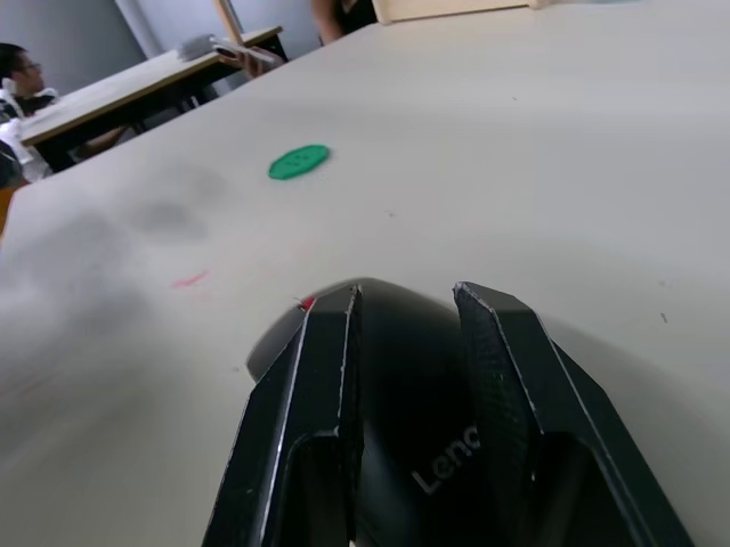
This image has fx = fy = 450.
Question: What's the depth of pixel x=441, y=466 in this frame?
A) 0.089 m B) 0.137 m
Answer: A

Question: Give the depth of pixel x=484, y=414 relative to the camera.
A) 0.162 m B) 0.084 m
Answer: B

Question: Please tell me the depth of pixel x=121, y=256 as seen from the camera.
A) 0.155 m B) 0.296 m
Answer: B

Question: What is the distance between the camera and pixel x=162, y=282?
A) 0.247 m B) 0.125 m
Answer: A

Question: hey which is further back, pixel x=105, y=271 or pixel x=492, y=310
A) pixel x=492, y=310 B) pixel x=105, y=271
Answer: B

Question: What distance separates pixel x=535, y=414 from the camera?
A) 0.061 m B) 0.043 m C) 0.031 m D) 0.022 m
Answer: A

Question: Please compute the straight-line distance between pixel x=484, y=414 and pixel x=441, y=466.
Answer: 0.015 m

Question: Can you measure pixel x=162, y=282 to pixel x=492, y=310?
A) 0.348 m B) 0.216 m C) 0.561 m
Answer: B

